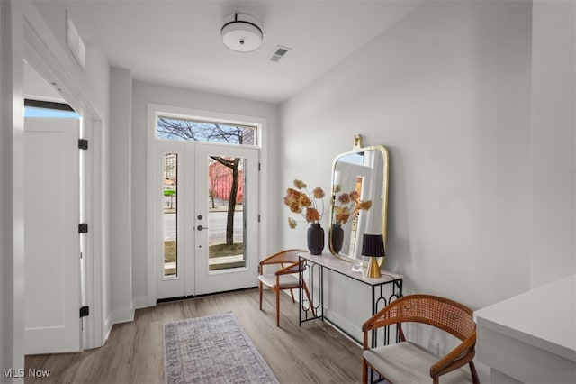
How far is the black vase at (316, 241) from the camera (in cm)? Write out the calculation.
Opposite edges: (316, 222), (316, 255)
Actual size ~ 33.8 cm
Size in the image = 255 - 222 = 33 px
Focal length ~ 290 px
Distance = focal length * actual size / size in the image = 290 * 33.8 / 33 = 297.0 cm
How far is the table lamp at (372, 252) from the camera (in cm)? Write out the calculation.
Opposite edges: (373, 234), (373, 278)
Actual size ~ 32.7 cm
Size in the image = 278 - 234 = 44 px
Distance = focal length * actual size / size in the image = 290 * 32.7 / 44 = 215.5 cm
